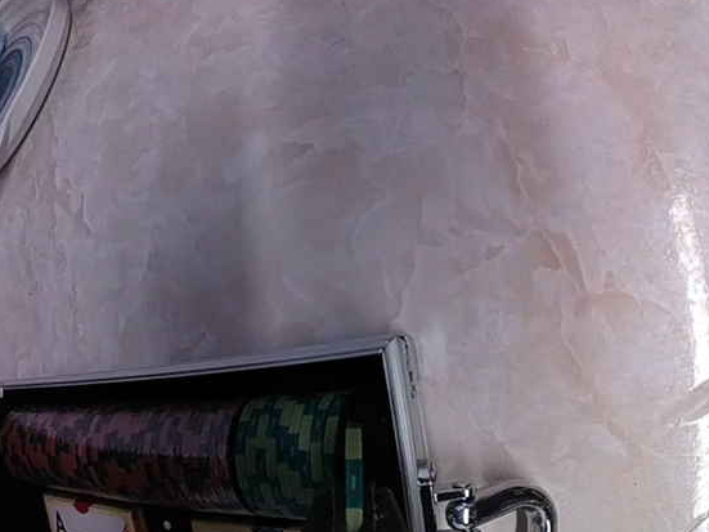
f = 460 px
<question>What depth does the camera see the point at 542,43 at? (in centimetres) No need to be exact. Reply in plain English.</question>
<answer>The depth of the point at 542,43 is 15 cm.</answer>
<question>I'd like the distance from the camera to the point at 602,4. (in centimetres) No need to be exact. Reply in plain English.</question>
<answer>The point at 602,4 appears at a camera distance of 15 cm.</answer>
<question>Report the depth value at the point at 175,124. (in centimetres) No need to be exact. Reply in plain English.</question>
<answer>In camera coordinates, the point at 175,124 has a depth of 20 cm.</answer>
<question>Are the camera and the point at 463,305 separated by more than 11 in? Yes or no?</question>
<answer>No.</answer>
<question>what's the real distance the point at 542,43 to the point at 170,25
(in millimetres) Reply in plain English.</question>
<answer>The direct distance between the point at 542,43 and the point at 170,25 works out to 196 mm.</answer>
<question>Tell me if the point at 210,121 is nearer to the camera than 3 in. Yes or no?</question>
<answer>No.</answer>
